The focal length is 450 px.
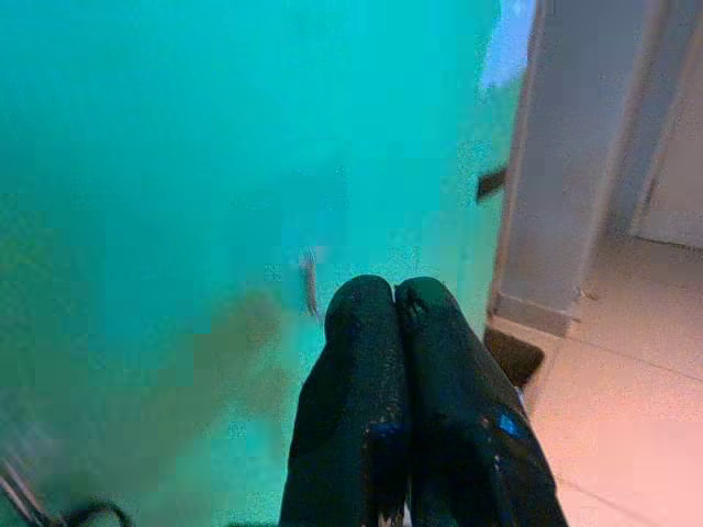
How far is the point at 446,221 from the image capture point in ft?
0.83

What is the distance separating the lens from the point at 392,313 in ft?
0.27

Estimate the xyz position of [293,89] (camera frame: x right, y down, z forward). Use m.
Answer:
(-0.015, -0.045, 0.114)

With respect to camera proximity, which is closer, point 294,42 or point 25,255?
point 25,255

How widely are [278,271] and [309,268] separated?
1.4cm

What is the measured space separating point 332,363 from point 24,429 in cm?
6.0

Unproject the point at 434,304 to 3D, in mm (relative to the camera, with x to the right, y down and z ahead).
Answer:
(14, 7, 79)

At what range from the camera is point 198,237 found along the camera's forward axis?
0.327ft

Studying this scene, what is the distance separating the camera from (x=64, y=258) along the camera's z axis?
3.10 inches

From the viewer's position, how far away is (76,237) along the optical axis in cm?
7.9

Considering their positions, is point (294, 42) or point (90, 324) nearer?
point (90, 324)

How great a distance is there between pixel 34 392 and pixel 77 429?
1.4 cm

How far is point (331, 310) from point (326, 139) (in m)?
0.06

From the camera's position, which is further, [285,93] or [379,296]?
[285,93]

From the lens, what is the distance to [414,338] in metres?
0.07

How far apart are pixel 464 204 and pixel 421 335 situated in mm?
215

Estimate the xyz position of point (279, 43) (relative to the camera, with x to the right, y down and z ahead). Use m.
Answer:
(-0.018, -0.053, 0.106)

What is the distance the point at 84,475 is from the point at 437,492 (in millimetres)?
77

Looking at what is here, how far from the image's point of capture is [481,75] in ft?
0.78

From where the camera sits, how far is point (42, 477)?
87 mm

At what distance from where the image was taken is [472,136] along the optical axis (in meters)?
0.25
